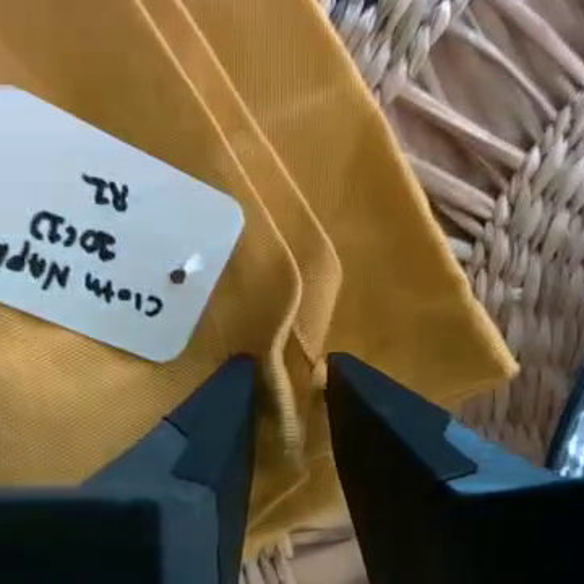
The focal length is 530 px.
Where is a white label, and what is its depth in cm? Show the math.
Position in the image: (68, 221)
Edges: (39, 317), (121, 142)
Size in pixels = sqrt((121 - 39)^2 + (317 - 142)^2) = 193 px
True size: about 3.9 cm
Depth = focal length * true size / size in pixels = 530 * 3.9 / 193 = 10.7 cm
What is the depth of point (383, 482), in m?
0.074
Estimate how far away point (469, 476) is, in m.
0.059
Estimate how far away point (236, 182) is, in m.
0.111
